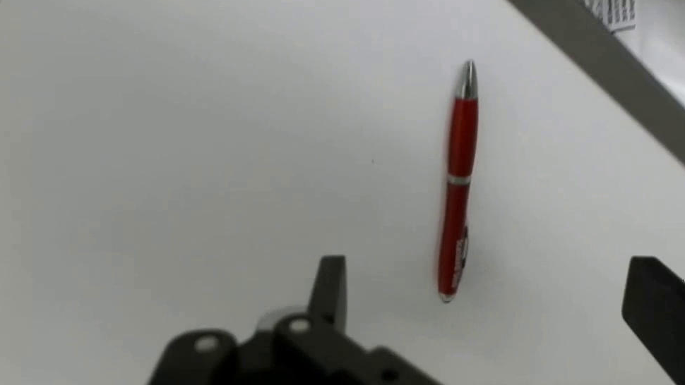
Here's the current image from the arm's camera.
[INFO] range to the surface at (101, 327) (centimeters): 30.9
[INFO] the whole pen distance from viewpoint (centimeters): 25.2
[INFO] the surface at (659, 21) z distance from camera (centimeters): 34.6
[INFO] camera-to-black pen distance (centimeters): Not in this picture.
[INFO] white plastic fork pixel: Not found.
